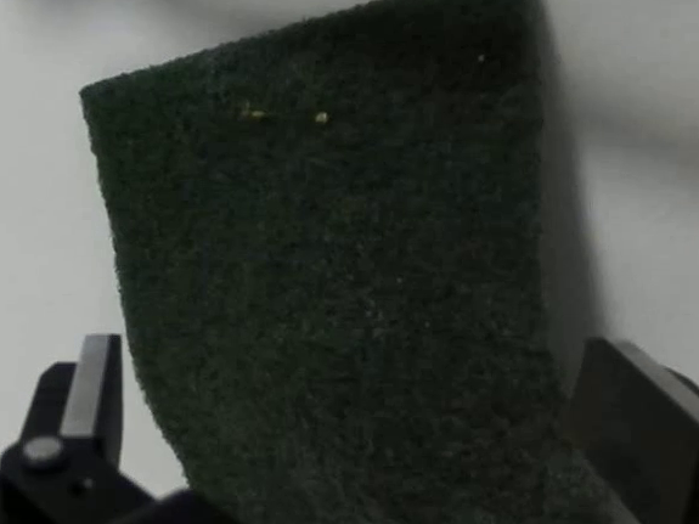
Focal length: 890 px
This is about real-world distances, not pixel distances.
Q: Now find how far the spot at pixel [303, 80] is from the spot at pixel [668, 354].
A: 9.8 centimetres.
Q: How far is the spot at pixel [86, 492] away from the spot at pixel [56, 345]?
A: 19.5 centimetres.
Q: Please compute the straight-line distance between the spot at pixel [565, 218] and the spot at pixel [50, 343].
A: 17.4 centimetres.
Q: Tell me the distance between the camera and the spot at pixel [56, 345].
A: 28.7 centimetres.
